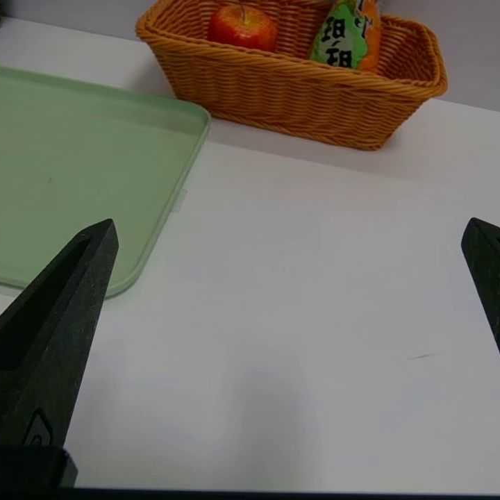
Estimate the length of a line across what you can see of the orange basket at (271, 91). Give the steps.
Physical size ~ 26.9 cm
Edge pixels: (138, 33), (436, 95)
Size in pixels = sqrt((436 - 138)**2 + (95 - 33)**2) = 304 px
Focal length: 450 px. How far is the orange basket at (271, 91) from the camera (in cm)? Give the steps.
Depth = focal length * physical size / size in pixels = 450 * 26.9 / 304 = 39.8 cm
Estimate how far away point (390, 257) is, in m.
0.36
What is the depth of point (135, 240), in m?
0.33
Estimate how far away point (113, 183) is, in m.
0.38
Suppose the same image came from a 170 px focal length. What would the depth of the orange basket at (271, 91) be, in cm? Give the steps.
Depth = focal length * physical size / size in pixels = 170 * 26.9 / 304 = 15.0 cm
